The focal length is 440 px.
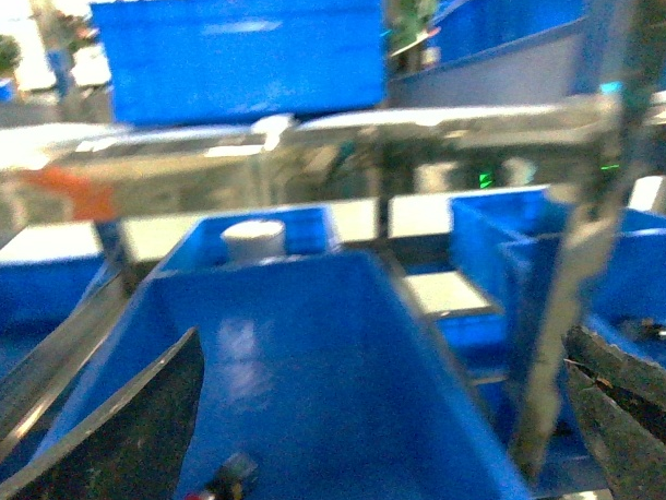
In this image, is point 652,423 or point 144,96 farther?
point 144,96

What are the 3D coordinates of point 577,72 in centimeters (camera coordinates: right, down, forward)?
(15.7, -11.5, 28.0)

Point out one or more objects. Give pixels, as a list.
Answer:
- deep blue container [293, 298]

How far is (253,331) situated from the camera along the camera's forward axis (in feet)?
2.358

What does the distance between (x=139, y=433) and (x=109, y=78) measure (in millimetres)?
574

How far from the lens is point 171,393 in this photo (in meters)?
0.083

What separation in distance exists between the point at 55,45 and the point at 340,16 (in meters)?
0.625

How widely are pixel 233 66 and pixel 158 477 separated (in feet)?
1.974

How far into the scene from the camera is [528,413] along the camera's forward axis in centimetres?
39.5

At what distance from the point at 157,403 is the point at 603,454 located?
0.289ft

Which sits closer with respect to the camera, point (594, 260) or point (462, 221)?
point (594, 260)

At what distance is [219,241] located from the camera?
3.586 ft

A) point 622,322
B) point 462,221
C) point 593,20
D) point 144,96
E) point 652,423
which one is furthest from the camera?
point 462,221

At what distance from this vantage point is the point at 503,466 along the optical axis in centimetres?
30.3

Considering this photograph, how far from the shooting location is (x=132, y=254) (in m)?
1.090

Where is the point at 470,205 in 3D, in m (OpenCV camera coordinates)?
(0.354, -0.115, 1.130)

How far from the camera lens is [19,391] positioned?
675 millimetres

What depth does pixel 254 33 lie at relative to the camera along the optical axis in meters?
0.591
